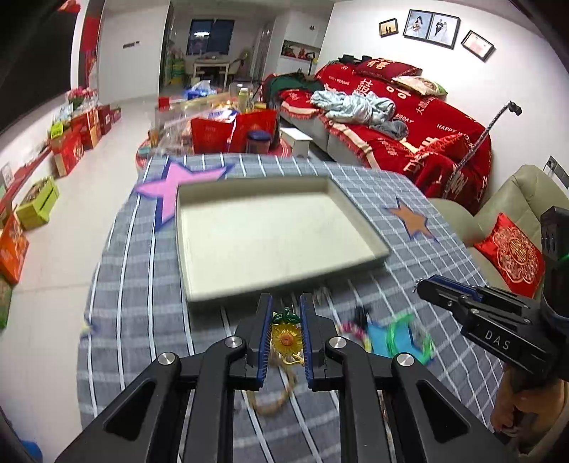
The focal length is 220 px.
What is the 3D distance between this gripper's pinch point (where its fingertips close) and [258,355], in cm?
6.0

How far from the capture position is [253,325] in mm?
88

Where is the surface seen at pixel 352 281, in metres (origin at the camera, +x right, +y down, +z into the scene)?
(0.092, 0.053, 0.295)

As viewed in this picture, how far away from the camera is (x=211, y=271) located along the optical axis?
0.259 m

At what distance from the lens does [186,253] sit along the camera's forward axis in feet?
0.885

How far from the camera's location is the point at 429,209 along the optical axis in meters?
0.528

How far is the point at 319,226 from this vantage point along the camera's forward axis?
358mm

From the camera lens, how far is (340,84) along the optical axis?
80.34 inches

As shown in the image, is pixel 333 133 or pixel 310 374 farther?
pixel 333 133

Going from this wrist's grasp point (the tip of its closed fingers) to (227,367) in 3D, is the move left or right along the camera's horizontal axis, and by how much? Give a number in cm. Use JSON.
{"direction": "left", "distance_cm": 2.0}

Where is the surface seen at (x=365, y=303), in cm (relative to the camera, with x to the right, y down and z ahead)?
(10.5, 8.0, 27.4)

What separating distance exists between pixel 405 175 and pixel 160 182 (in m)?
1.051

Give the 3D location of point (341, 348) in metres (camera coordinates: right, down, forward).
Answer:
(0.020, 0.038, 0.072)

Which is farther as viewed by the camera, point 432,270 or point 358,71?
point 358,71

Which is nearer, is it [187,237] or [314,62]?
[187,237]

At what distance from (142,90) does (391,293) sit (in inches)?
194.13

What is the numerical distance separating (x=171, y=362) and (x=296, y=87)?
293.6cm

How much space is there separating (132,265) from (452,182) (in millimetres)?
1221

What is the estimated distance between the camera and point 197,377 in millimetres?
61

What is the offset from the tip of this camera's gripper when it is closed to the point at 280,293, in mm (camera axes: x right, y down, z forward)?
(-8, 24, 123)

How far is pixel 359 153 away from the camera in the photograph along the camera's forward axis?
4.113 ft

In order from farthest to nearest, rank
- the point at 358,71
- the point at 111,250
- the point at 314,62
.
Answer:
the point at 314,62
the point at 358,71
the point at 111,250

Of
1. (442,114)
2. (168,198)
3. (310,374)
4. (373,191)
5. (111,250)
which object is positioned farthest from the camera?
(442,114)

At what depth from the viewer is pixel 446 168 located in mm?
803

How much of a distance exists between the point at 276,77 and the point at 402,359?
3046mm

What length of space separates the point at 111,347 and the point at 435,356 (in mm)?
411

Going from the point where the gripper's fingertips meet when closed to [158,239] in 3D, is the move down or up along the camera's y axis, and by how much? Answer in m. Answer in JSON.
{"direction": "up", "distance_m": 0.041}
